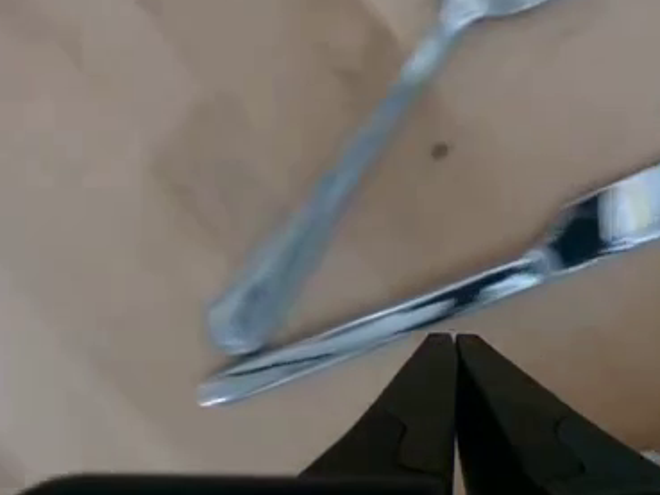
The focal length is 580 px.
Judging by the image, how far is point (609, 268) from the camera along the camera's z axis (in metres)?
0.157

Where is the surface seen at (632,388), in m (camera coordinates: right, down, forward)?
(0.093, 0.043, 0.166)

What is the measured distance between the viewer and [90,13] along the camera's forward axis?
160 mm

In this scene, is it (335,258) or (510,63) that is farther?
(335,258)

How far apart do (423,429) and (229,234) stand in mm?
116

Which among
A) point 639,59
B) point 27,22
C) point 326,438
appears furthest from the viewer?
point 326,438

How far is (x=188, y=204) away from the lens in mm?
171

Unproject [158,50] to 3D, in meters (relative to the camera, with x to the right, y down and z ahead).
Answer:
(-0.045, -0.052, 0.160)

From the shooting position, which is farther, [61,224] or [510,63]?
[61,224]

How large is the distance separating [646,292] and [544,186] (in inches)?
1.74

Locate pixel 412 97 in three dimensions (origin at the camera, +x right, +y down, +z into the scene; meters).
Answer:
(0.022, -0.040, 0.153)

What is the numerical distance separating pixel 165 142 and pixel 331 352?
7.8cm

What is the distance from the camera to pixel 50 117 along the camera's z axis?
0.557 feet

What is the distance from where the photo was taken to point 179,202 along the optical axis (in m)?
0.172

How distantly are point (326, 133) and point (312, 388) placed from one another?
7.9 centimetres

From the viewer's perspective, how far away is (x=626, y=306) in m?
0.159

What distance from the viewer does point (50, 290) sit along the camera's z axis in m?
0.186

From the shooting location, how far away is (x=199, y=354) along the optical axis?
0.185 metres

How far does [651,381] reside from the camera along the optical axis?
0.164 meters

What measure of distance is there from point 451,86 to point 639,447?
0.415ft

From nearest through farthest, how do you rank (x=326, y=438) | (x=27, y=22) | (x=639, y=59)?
(x=639, y=59), (x=27, y=22), (x=326, y=438)

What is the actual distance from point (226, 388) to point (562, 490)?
14.5cm

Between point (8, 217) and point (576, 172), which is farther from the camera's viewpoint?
point (8, 217)
